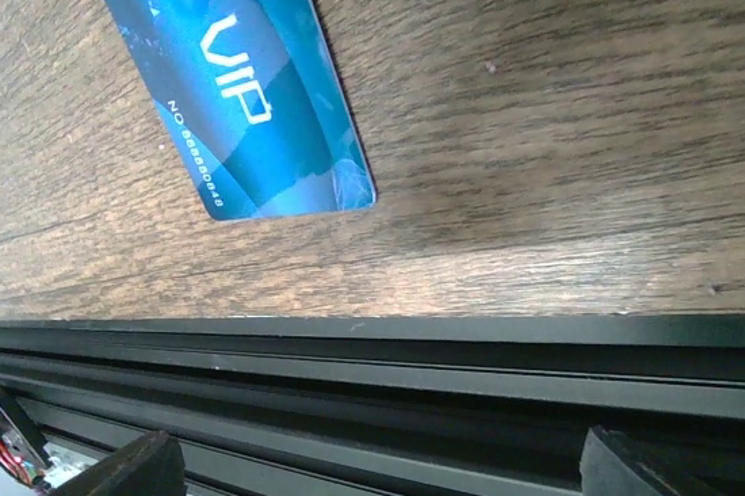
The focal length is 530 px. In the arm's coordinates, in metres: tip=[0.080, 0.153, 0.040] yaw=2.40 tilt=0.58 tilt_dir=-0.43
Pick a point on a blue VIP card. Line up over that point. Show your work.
Blue VIP card: at (255, 83)
Going straight down, the gripper lands at: (472, 338)
Gap right in the picture: about -0.049 m
Gap up in the picture: about 0.053 m
Picture right, in the arm's axes = (cos(yaw), sin(yaw)) = (cos(2.40), sin(2.40)) = (-0.737, 0.675)
Picture up, in the arm's axes = (-sin(yaw), cos(yaw)) = (-0.675, -0.737)
Move = gap right * picture right + gap up * picture up = -0.049 * (-0.737, 0.675) + 0.053 * (-0.675, -0.737) = (0.000, -0.072) m
Target = tip + move = (0.080, 0.153) + (0.000, -0.072) = (0.080, 0.081) m
Distance to move = sqrt(0.000^2 + (-0.072)^2) = 0.072 m
Already lined up (within 0.02 m)? 0.072 >= 0.02, so no
